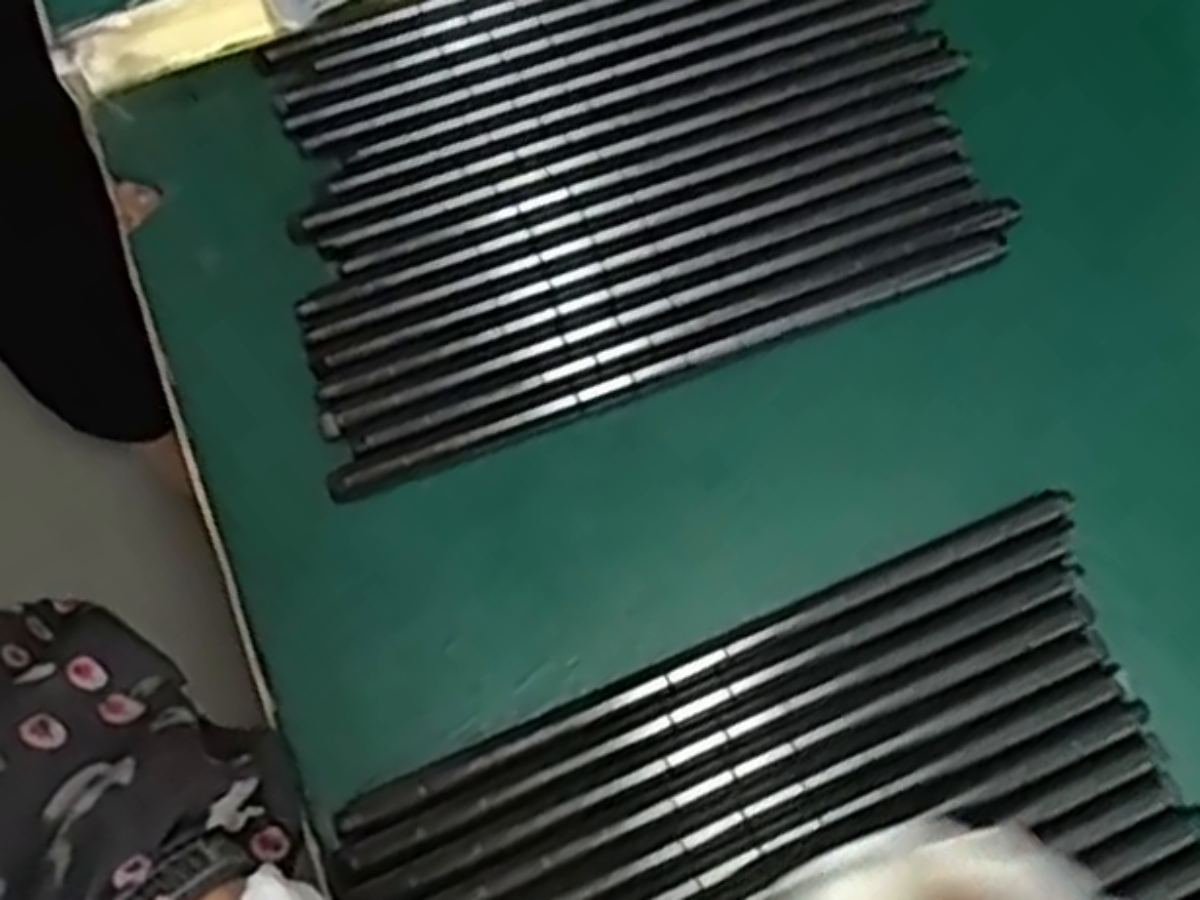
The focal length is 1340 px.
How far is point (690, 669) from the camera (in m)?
0.287
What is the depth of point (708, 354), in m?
0.322
